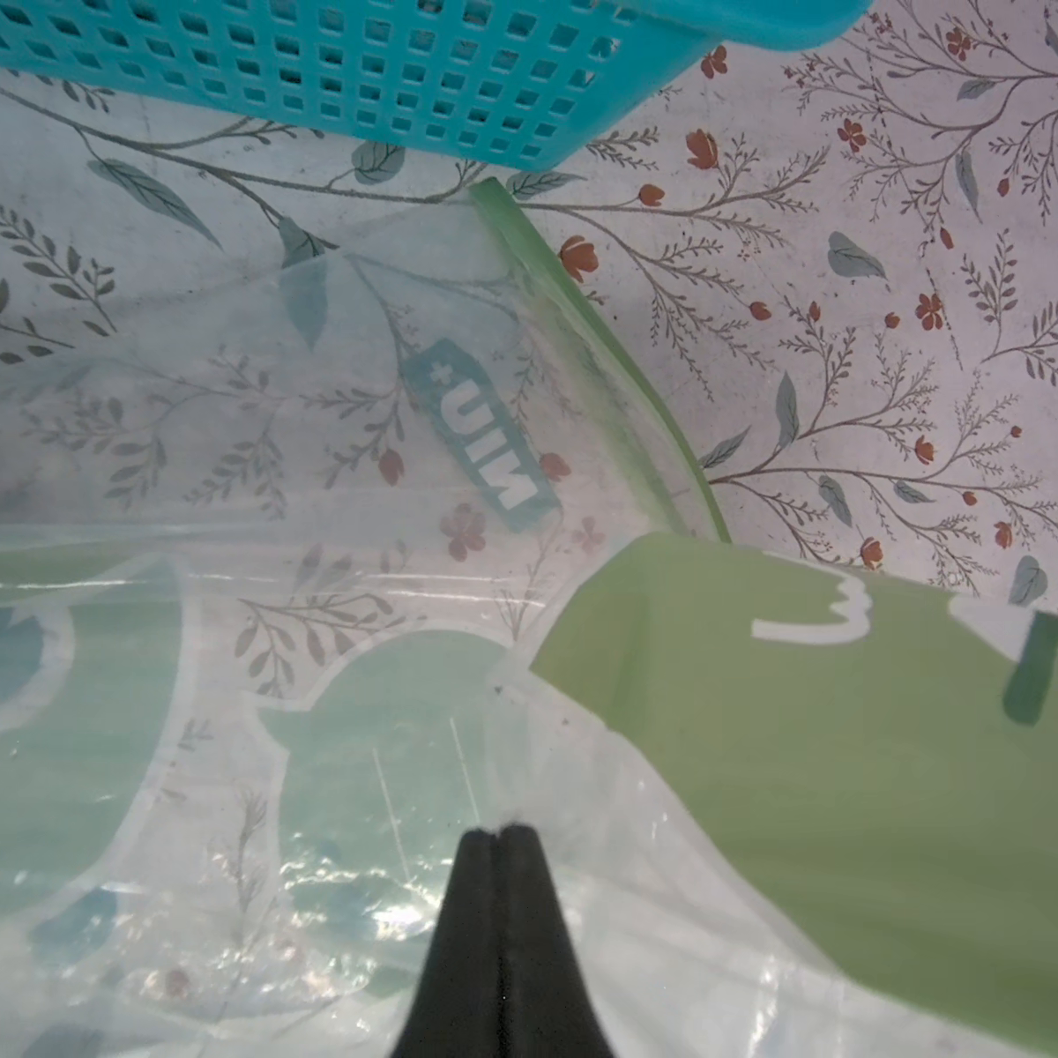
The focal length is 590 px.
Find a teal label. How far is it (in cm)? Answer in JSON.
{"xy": [450, 383], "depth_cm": 19.7}
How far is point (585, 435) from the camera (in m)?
0.208
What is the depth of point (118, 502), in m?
0.169
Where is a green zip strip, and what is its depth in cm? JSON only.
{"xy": [491, 196], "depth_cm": 20.4}
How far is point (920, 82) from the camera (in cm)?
26.3
